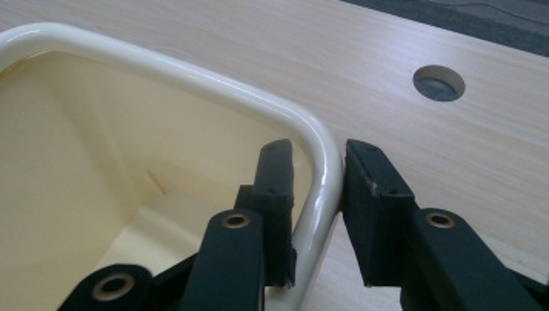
[request] Tell me if the spot at pixel x=402, y=230 is beyond 12 cm from the camera.
[reply] no
[request] Judging from the image, how far is the spot at pixel x=480, y=143 from the spot at pixel x=211, y=127 in cm? Round it. Digits only.
[reply] 24
[request] Say the depth of the spot at pixel x=475, y=36. [cm] Round it. Digits only.
[reply] 129
[request] Need depth of the spot at pixel x=211, y=127 from the camera. [cm] Round it. Digits only.
[reply] 17
[request] In terms of distance to the camera, which is greater: the spot at pixel x=480, y=143 or the spot at pixel x=394, y=6?
[reply] spot at pixel x=394, y=6
[request] Looking at this photo, what's the depth of the spot at pixel x=406, y=247 in cm? Round it. Digits only.
[reply] 7
[request] Work out how far the spot at pixel x=483, y=125 is from the camera's viewpoint. [cm] Round it. Digits only.
[reply] 29
